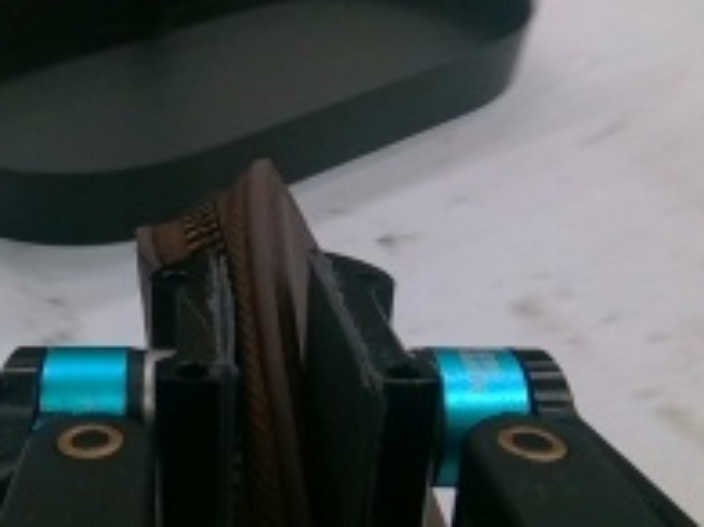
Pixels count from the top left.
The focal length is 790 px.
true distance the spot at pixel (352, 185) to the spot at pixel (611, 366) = 4.4 inches
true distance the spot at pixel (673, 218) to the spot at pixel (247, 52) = 7.7 inches
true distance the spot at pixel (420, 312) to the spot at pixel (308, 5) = 9.1 inches
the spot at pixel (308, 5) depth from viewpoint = 16.8 inches
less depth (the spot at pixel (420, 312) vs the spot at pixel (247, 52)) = The spot at pixel (420, 312)
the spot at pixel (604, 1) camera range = 18.6 inches
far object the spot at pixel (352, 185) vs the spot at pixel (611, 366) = The spot at pixel (352, 185)
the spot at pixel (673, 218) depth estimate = 12.5 inches
